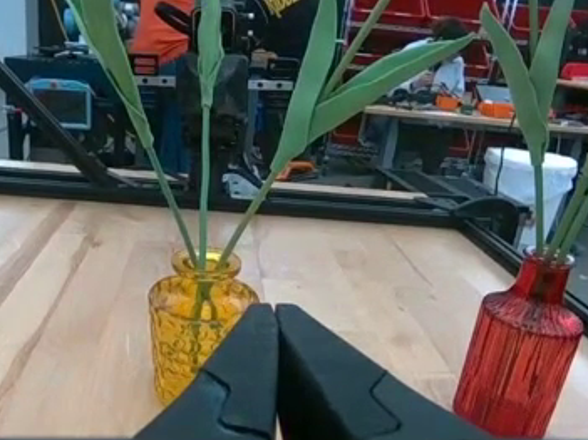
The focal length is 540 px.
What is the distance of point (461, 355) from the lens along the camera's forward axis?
476mm

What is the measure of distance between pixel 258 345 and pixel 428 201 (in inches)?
31.19

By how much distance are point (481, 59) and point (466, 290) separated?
3917 millimetres

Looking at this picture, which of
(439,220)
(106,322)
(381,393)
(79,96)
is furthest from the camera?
(79,96)

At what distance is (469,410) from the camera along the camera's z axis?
38.2 centimetres

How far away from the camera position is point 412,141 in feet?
11.495

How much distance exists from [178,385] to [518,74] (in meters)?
0.280

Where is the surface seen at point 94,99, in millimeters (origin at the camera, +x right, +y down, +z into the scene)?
(-985, -597, 2585)

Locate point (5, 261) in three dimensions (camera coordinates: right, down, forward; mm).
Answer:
(-292, 42, 515)

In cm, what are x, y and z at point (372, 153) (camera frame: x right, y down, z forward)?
(50.5, -44.2, 369.7)

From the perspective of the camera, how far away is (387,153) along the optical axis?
3.396 m

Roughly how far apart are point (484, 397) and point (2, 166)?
2.301ft

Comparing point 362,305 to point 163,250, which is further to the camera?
point 163,250

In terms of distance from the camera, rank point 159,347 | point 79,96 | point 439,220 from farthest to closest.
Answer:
point 79,96 → point 439,220 → point 159,347

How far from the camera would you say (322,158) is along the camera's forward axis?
12.571ft

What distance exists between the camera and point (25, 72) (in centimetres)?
252.0

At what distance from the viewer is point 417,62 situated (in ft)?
0.920

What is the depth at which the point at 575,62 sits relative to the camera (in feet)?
14.068

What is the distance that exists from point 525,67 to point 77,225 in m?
0.502

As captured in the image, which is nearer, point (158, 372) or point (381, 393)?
point (381, 393)

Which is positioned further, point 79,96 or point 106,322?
point 79,96

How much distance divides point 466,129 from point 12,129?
2.542 meters

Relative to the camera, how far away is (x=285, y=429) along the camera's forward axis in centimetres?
9.1
